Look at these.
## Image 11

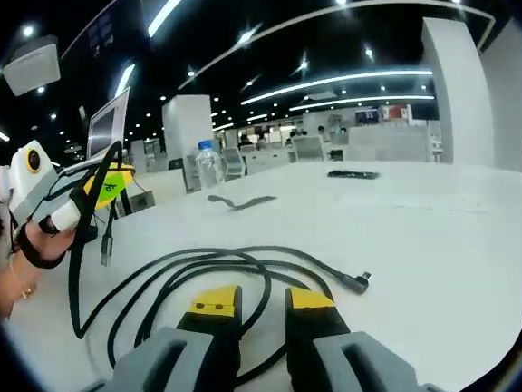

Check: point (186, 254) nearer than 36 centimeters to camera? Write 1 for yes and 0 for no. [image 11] 1
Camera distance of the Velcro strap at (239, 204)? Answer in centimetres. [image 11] 39 centimeters
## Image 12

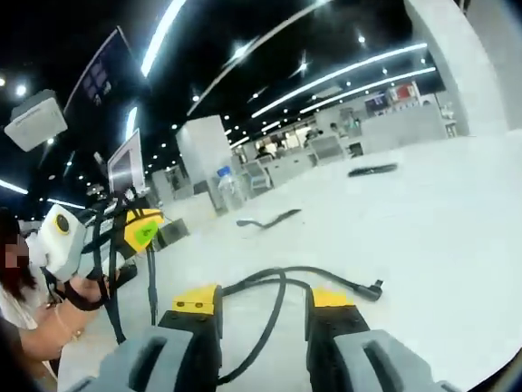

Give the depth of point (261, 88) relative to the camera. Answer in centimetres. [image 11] 467 centimeters
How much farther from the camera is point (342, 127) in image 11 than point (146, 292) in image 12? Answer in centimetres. 447 centimeters
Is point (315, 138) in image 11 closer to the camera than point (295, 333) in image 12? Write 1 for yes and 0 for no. 0
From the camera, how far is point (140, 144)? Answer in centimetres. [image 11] 438 centimeters
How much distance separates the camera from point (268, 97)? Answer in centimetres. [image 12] 477 centimeters
